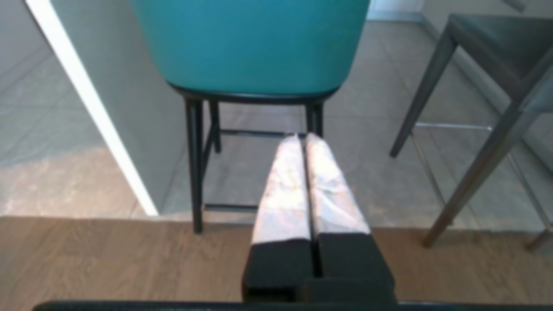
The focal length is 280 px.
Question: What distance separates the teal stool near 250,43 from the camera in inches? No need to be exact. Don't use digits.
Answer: Seventeen inches.

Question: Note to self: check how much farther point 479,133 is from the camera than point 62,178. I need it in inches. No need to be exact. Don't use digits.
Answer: Ten inches.

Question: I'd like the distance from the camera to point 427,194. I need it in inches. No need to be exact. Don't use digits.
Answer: Forty-two inches.

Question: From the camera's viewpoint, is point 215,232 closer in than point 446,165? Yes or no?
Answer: Yes.

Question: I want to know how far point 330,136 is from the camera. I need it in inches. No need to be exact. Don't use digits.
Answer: Fifty-one inches.

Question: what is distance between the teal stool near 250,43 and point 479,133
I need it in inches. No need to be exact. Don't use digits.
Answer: Fifty-three inches.

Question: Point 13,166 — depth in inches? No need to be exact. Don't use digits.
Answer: Forty-four inches.

